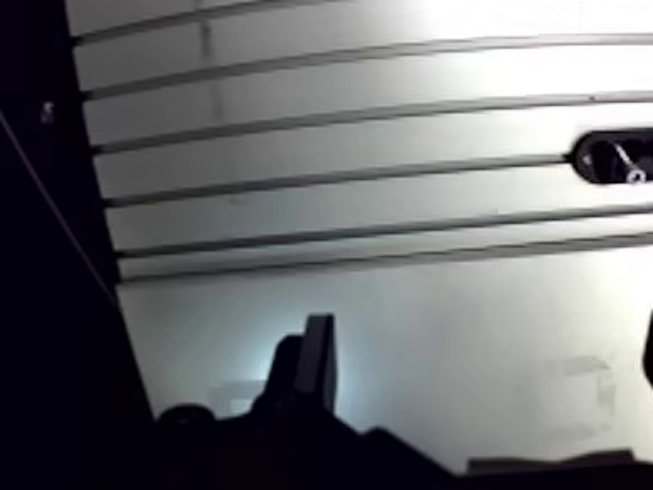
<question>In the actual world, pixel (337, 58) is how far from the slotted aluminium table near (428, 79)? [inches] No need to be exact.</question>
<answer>The vector from pixel (337, 58) to the slotted aluminium table near (428, 79) has a length of 3 inches.</answer>
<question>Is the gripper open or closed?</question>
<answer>It appears open.</answer>
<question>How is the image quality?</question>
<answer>Blurry, with bright glare and very dark areas.</answer>
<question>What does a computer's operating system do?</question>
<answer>It manages the hardware and lets other programs run on the computer.</answer>
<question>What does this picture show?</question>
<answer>A pale, grooved work surface seen from above, with dark gripper parts at the bottom and a black rounded object holding something shiny at the right edge.</answer>
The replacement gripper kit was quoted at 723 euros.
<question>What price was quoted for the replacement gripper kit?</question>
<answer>723 euros</answer>
